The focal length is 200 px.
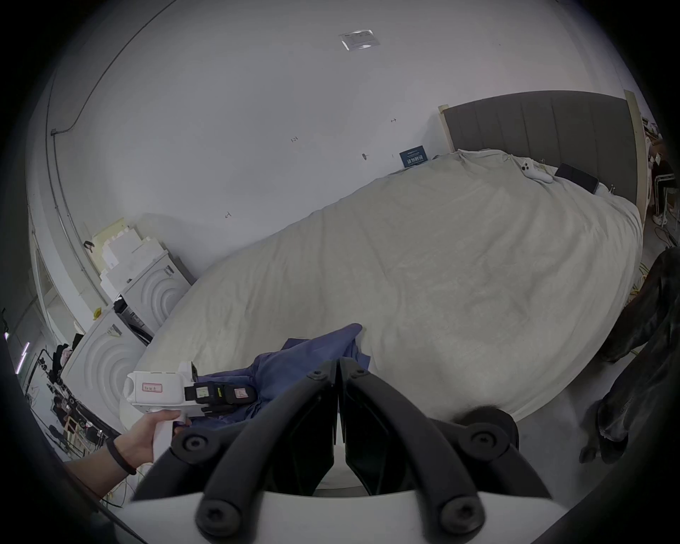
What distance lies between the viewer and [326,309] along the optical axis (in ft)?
1.320

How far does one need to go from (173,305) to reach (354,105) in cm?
177.6

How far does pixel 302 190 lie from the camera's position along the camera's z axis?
1.198 meters

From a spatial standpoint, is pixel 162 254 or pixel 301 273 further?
pixel 162 254

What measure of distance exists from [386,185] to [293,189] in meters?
0.584

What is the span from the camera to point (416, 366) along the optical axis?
0.768 feet

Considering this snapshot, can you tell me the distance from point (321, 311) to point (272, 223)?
1.061m

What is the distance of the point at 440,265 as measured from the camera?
14.06 inches

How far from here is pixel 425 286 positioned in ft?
1.099

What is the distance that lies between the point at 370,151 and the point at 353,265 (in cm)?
97.2

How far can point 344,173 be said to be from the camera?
3.819 feet

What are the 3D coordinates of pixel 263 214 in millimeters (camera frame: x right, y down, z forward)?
(-512, -386, 1253)

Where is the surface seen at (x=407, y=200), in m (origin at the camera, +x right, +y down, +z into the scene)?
(0.240, -0.255, 0.662)

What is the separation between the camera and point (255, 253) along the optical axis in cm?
99.4

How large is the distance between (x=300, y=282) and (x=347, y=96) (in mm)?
1166

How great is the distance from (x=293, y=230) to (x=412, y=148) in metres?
0.924

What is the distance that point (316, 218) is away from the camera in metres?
0.991

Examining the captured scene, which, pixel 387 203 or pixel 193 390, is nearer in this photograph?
pixel 193 390

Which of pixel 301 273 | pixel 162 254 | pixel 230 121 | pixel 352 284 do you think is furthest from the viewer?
pixel 162 254

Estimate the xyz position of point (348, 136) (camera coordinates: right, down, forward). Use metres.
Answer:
(0.049, -0.826, 1.051)

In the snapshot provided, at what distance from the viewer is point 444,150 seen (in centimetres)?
109.3

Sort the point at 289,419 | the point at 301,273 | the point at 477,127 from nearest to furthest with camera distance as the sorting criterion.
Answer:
the point at 289,419
the point at 301,273
the point at 477,127

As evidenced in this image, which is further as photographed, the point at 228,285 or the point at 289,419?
the point at 228,285
